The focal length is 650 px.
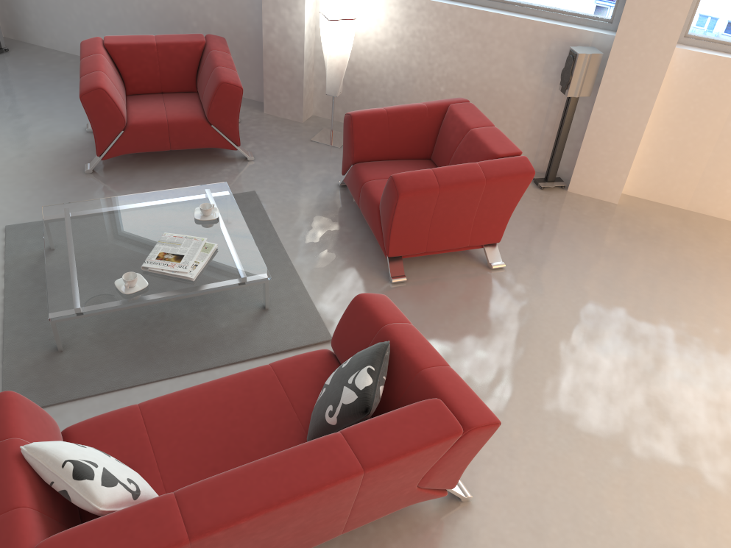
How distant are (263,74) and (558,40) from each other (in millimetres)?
2521

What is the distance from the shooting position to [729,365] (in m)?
3.83

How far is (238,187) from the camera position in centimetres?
497

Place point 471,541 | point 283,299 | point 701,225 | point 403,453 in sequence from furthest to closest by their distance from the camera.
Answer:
1. point 701,225
2. point 283,299
3. point 471,541
4. point 403,453

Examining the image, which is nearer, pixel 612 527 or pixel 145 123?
pixel 612 527

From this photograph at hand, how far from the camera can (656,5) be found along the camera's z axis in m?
4.35

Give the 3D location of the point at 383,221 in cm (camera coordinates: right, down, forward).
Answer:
(12, -33, 409)

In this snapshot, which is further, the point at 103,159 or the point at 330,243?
the point at 103,159

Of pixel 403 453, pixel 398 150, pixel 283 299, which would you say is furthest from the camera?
pixel 398 150

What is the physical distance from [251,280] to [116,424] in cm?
119

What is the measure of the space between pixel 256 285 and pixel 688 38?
138 inches

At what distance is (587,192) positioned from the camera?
5.25m

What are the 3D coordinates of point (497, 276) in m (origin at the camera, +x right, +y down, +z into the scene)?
(0.87, 0.02, 4.33)

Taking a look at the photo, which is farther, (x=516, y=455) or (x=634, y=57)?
(x=634, y=57)

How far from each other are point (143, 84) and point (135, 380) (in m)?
2.86

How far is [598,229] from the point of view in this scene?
16.0 ft

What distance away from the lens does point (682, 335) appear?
13.2ft

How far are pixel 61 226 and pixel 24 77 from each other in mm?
3177

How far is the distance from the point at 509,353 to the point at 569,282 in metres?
0.89

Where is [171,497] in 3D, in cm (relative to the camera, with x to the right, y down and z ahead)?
(-62, 71, 207)

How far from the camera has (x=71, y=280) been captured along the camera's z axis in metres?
3.52

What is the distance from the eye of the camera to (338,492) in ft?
7.27

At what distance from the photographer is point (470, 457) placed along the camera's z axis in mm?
2598
